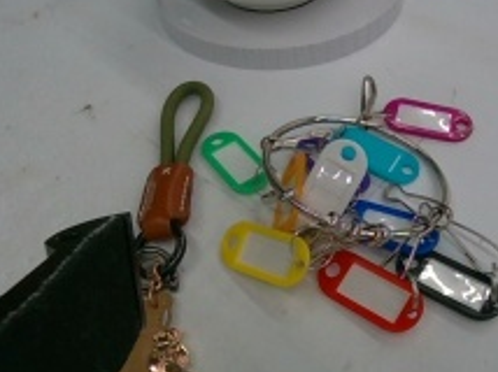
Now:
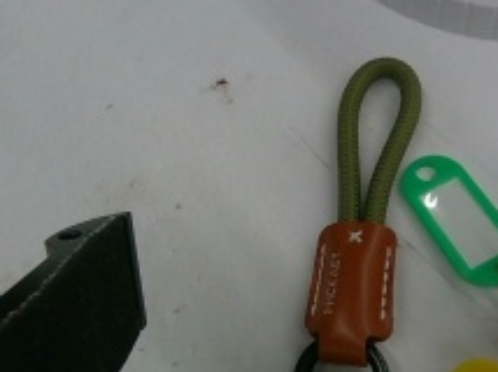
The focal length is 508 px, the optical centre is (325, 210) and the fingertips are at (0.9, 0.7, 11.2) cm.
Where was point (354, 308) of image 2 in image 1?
[165, 206]
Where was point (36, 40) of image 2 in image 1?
out of view
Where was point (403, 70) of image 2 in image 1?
[202, 87]
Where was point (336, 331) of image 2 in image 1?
[154, 221]
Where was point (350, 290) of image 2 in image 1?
[162, 198]
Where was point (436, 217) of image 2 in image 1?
[221, 162]
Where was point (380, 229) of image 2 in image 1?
[182, 166]
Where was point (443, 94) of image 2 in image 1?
[230, 100]
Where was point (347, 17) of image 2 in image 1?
[171, 64]
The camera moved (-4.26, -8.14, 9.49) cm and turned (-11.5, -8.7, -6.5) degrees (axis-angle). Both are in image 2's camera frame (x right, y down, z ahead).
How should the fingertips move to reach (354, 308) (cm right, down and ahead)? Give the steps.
Match in image 1: (165, 206)
Lens distortion: small
With the camera's turn undone = (165, 206) rotated by (11.5, 8.7, 6.5) degrees = (251, 91)
Disparity in y = 91 − 308 = -217 px
Pixels from centre = 91 − 210 = -119 px
Depth = (focal length × move down − pixels from centre × move ahead) / disparity = (508 × (-8.14) − (-119) × 9.49) / (-217) = (-4135.12 − (-1129.31)) / (-217) = -3005.81 / (-217) = 13.9 cm
Right of the camera = (x − centre x) × depth / focal length = (354 − 325) × 13.9 / 508 = 0.8 cm
Down from the camera = (y − centre y) × depth / focal length = (308 − 210) × 13.9 / 508 = 2.7 cm
From the fingertips = (right, down, depth) − fingertips = (0.8, 2.7, 13.9) − (0.9, 0.7, 11.2) = (-0.1, 2.0, 2.7) cm
Would closing now pinch that exact spot? no
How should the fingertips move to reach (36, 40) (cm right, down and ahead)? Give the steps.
Match in image 1: out of view, so can't triangulate
Estimated depth ≈ 21.2 cm
Right of the camera ≈ -12.2 cm
Down from the camera ≈ -7.2 cm
From the fingertips = (right, down, depth) − fingertips = (-12.2, -7.2, 21.2) − (0.9, 0.7, 11.2) = (-13.1, -7.9, 10.0) cm
Would closing now pinch that exact spot? no
